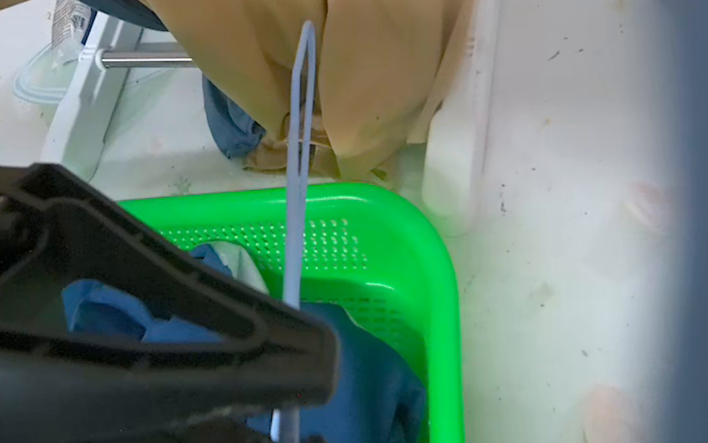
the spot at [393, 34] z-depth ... 15.5 in
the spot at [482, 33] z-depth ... 16.1 in
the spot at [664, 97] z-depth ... 16.0 in
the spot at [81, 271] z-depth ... 4.9 in
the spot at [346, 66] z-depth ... 15.7 in
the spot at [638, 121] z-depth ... 16.0 in
